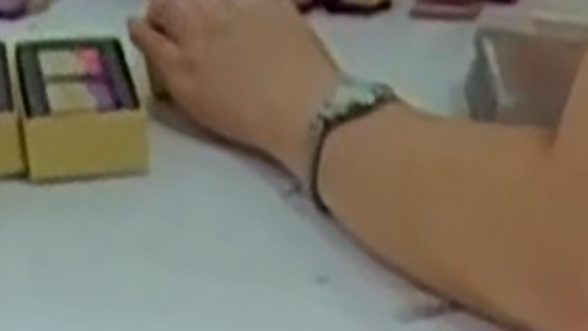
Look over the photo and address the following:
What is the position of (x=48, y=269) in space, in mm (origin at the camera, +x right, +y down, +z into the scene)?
(-101, 43, 636)

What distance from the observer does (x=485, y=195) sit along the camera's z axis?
0.582 m

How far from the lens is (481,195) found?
1.916ft

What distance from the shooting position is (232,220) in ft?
2.254

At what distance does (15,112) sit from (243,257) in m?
0.137

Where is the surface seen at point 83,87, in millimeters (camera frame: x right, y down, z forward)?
(-100, -37, 744)

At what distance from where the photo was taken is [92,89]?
741 millimetres

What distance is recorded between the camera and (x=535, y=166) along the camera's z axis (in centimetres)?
56.7

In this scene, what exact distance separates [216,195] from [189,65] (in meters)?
0.083

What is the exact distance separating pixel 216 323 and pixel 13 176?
6.48 inches

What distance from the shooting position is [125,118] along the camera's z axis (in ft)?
2.358

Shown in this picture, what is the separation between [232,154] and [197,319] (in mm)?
155

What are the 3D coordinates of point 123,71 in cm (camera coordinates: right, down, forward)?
(-8.5, -4.7, 77.8)

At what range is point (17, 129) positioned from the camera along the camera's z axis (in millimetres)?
712

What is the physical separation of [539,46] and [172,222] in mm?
232

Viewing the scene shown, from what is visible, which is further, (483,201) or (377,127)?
(377,127)

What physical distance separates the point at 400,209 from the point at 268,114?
0.154 metres

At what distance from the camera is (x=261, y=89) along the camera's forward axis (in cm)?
75.4

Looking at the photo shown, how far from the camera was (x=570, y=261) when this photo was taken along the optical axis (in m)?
0.558
